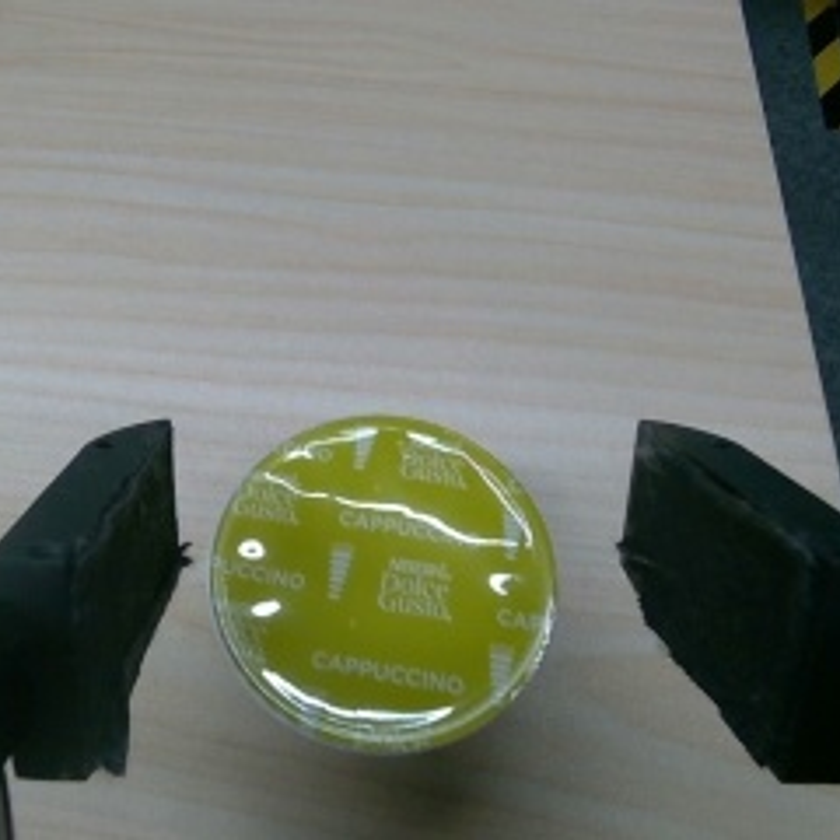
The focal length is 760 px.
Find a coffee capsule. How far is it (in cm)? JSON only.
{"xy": [383, 582], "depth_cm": 11.4}
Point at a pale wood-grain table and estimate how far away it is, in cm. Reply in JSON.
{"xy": [330, 211], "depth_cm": 19.9}
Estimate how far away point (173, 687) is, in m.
0.14
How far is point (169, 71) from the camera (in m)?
0.23
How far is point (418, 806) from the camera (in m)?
0.13
